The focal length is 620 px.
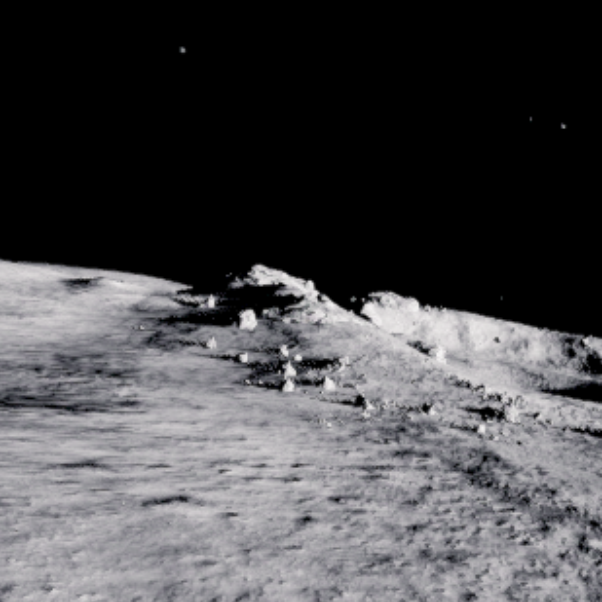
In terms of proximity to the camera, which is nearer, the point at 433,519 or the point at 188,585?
the point at 188,585

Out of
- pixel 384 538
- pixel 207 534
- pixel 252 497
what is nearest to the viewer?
pixel 207 534

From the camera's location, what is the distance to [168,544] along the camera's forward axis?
11.3 metres

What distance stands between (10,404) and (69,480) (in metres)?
13.9

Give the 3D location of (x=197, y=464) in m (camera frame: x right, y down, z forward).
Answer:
(-2.68, 4.56, 19.13)

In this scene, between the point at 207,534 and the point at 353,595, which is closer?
the point at 353,595

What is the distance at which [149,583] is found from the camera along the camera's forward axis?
30.9ft

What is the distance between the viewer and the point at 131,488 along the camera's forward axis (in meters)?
14.9

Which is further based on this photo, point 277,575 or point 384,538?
point 384,538

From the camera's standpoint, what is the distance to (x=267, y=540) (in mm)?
12586

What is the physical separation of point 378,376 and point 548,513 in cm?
5007

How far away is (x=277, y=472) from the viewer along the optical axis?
66.3ft

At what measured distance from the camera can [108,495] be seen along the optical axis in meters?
13.9

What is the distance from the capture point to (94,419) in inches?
1008

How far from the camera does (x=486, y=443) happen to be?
127ft

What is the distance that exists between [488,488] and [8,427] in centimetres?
1612

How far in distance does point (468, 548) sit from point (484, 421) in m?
39.8

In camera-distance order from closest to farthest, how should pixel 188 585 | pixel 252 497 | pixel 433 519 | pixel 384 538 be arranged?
pixel 188 585 < pixel 384 538 < pixel 252 497 < pixel 433 519

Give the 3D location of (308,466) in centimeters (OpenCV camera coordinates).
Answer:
(52, 555, 2223)

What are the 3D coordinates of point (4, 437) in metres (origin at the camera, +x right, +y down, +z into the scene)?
(-7.51, 3.46, 18.52)

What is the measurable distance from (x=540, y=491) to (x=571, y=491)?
2165 millimetres

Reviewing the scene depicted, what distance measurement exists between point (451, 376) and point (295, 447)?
5625 cm

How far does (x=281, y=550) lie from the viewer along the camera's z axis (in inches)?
475
